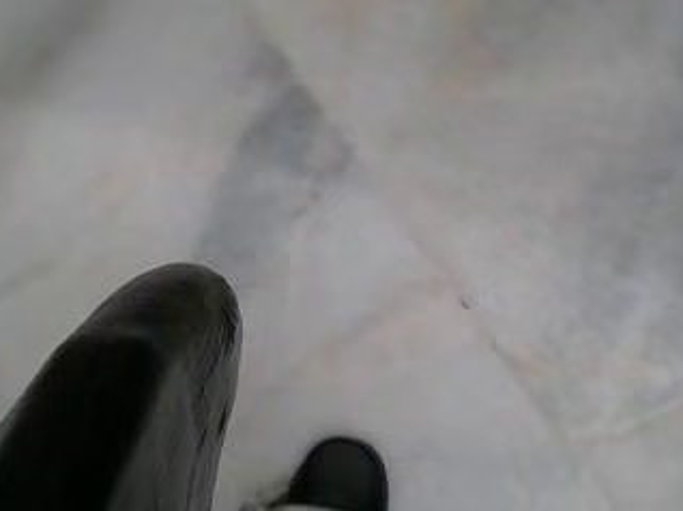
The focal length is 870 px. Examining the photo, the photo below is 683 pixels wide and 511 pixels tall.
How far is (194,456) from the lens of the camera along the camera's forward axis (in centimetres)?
8.0

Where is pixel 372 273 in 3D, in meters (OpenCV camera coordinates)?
(0.024, 0.013, 0.656)

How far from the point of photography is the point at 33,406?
0.225 feet

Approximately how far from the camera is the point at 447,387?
0.644 metres

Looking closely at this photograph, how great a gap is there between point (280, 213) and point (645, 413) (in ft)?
1.017

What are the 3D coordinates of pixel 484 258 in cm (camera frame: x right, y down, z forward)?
(10.8, 0.2, 65.4)

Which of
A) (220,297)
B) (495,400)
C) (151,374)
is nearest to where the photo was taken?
(151,374)

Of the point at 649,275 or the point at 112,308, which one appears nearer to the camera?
the point at 112,308

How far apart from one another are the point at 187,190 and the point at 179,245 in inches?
1.71

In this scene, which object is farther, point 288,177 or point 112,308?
point 288,177

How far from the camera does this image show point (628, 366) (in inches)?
25.27

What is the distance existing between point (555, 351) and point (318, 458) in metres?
0.192

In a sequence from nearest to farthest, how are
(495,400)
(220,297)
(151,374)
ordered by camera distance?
(151,374) → (220,297) → (495,400)

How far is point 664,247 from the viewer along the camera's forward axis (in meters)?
0.651

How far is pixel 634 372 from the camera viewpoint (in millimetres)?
641

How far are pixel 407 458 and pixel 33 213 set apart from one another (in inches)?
13.36

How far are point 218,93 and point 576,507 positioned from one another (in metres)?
0.412

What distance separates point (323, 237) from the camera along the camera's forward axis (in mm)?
661

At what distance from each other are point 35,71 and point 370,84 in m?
0.262

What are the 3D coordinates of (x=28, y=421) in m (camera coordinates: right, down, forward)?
(-0.024, 0.013, 0.067)

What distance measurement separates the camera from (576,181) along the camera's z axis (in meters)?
0.659

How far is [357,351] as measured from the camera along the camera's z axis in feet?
2.133
